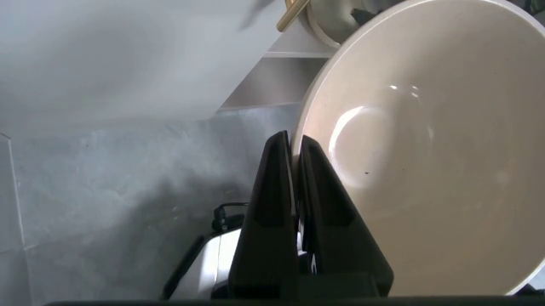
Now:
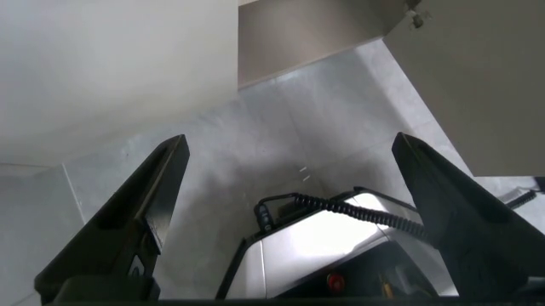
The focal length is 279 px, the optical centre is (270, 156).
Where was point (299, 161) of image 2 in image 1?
[245, 183]
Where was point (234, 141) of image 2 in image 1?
[194, 155]
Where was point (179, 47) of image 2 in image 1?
[211, 73]
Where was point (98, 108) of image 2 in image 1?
[117, 98]
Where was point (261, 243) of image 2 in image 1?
[219, 238]
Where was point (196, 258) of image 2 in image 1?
[135, 258]
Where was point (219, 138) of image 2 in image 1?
[180, 150]
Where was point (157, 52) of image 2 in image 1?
[196, 72]
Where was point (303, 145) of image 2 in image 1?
[251, 170]
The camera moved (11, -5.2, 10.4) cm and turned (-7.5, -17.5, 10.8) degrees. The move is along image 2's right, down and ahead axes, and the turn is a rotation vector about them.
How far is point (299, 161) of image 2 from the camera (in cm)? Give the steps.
In image 1: (245, 183)
Lens distortion: small
Without the rotation = (245, 183) rotated by (7.5, 17.5, -10.8) degrees = (333, 143)
Shift in x = 333 - 299 = 34 px
Pixels from centre = 333 - 270 = 63 px
Depth = (focal length × move right - pixels from centre × move ahead) / shift = (279 × 11 - 63 × 10.4) / 34 = (3069 - 655.2) / 34 = 2413.8 / 34 = 71.0 cm
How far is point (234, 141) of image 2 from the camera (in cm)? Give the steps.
In image 1: (194, 155)
Lens distortion: small
Without the rotation = (194, 155) rotated by (7.5, 17.5, -10.8) degrees = (278, 125)
Shift in x = 278 - 234 = 44 px
Pixels from centre = 278 - 270 = 8 px
Depth = (focal length × move right - pixels from centre × move ahead) / shift = (279 × 11 - 8 × 10.4) / 44 = (3069 - 83.2) / 44 = 2985.8 / 44 = 67.9 cm
